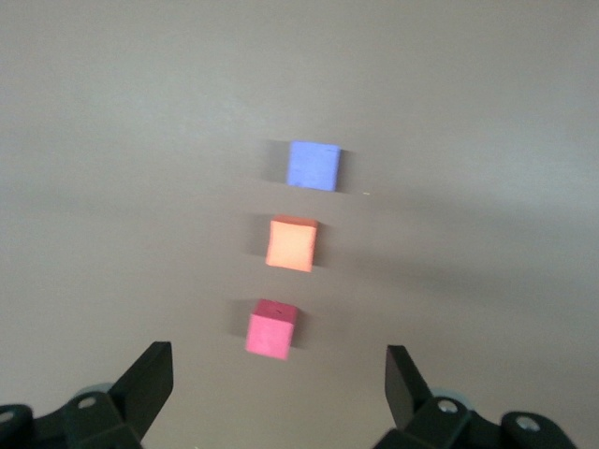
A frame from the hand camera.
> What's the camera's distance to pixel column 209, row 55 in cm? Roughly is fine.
51
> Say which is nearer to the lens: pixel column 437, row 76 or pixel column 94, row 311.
pixel column 437, row 76
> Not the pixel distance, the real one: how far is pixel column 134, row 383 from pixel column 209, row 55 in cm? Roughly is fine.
50
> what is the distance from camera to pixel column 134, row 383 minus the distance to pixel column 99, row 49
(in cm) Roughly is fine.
-40
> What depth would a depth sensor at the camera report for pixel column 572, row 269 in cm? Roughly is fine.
53
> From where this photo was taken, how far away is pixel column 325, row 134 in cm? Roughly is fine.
52
